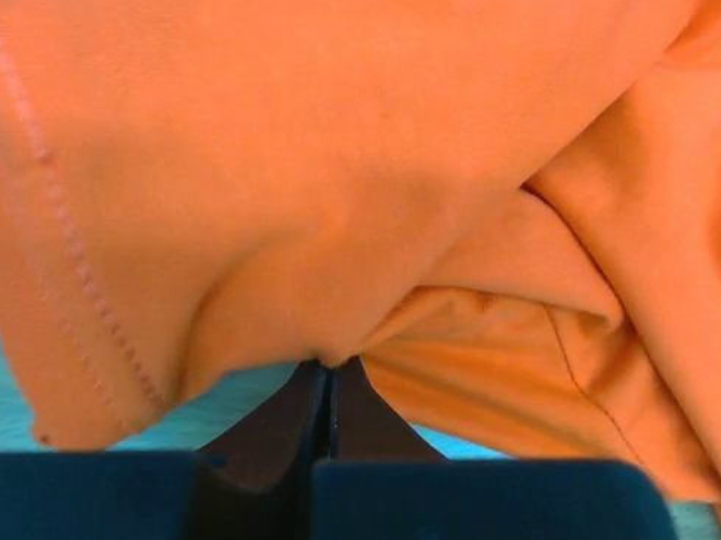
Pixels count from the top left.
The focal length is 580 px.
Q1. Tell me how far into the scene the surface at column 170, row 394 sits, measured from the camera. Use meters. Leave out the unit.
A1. 0.138

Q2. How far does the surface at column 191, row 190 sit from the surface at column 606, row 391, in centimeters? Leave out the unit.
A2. 12.6

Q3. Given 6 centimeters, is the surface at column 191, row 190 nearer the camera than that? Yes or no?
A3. no

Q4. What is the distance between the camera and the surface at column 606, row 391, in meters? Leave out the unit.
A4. 0.166

